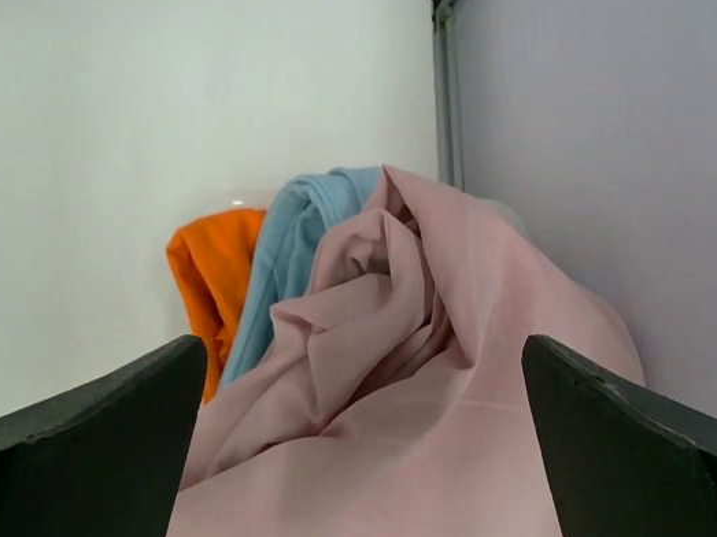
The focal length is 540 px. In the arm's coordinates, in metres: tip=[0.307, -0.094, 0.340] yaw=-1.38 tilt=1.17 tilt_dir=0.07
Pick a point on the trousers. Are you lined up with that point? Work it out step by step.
Trousers: at (418, 407)
Spot straight below the gripper: (319, 370)
Offset right in the image ≈ 0.033 m
Offset up in the image ≈ -0.014 m
Image right, in the arm's axes = (cos(yaw), sin(yaw)) = (cos(-1.38), sin(-1.38)) = (0.190, -0.982)
Image up, in the arm's axes = (-sin(yaw), cos(yaw)) = (0.982, 0.190)
Move = offset right × image right + offset up × image up = 0.033 × (0.190, -0.982) + (-0.014) × (0.982, 0.190) = (-0.007, -0.035) m
New position = tip + move = (0.307, -0.094) + (-0.007, -0.035) = (0.300, -0.129) m
Length of the move = √((-0.007)² + (-0.035)²) = 0.036 m
Lined up (within 0.02 m)? 0.036 ≥ 0.02, so no
